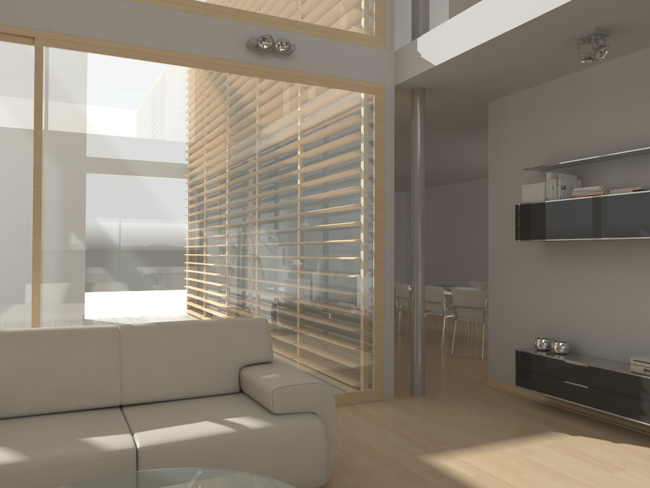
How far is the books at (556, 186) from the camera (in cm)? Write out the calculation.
Edge pixels: (556, 172), (556, 199)
True size: about 21.7 cm
Size in pixels = 199 - 172 = 27 px
Focal length: about 560 px
Depth = focal length * true size / size in pixels = 560 * 21.7 / 27 = 450.1 cm
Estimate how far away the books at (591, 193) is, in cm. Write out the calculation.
Edge pixels: (572, 193), (608, 192)
True size: about 27.2 cm
Size in pixels = sqrt((608 - 572)^2 + (193 - 192)^2) = 36 px
Depth = focal length * true size / size in pixels = 560 * 27.2 / 36 = 423.1 cm
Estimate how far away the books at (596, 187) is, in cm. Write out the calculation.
Edge pixels: (574, 188), (610, 190)
True size: about 25.9 cm
Size in pixels = sqrt((610 - 574)^2 + (190 - 188)^2) = 36 px
Depth = focal length * true size / size in pixels = 560 * 25.9 / 36 = 402.9 cm
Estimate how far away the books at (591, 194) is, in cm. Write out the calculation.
Edge pixels: (571, 195), (608, 192)
True size: about 26.8 cm
Size in pixels = sqrt((608 - 571)^2 + (195 - 192)^2) = 37 px
Depth = focal length * true size / size in pixels = 560 * 26.8 / 37 = 405.6 cm
